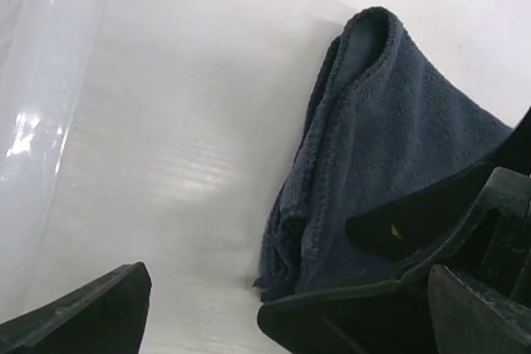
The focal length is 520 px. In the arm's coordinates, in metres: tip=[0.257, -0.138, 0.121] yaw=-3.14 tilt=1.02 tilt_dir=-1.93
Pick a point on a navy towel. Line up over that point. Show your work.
Navy towel: pixel (390, 127)
Where the gripper would land: (181, 260)
Offset right in the image ≈ 0.104 m
Offset up in the image ≈ 0.068 m
Image right, in the arm's axes = (cos(yaw), sin(yaw)) = (cos(-3.14), sin(-3.14)) = (-1.000, -0.002)
Image up, in the arm's axes = (-sin(yaw), cos(yaw)) = (0.002, -1.000)
Move = offset right * image right + offset up * image up = 0.104 * (-1.000, -0.002) + 0.068 * (0.002, -1.000) = (-0.104, -0.068) m
Goal = tip + move = (0.257, -0.138) + (-0.104, -0.068) = (0.153, -0.206) m
Length of the move = sqrt((-0.104)^2 + (-0.068)^2) = 0.124 m
Already lined up (within 0.02 m)? 0.124 >= 0.02, so no
